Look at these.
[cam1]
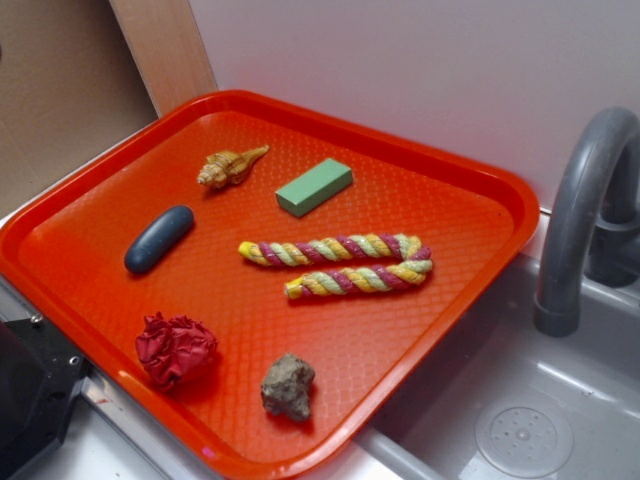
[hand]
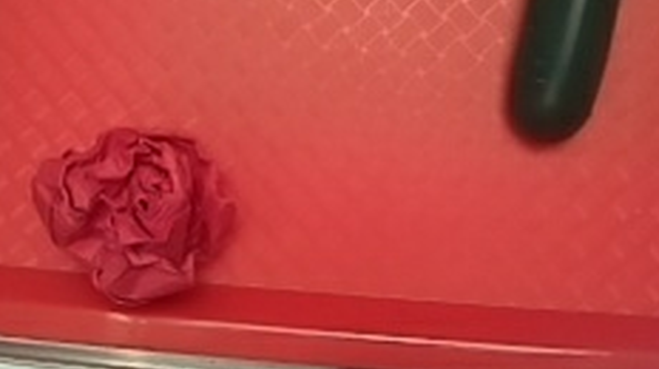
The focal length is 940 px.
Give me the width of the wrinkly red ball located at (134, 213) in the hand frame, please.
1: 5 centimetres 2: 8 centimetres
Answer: 1: 5 centimetres
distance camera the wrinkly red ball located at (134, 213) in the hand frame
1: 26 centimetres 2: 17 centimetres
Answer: 1: 26 centimetres
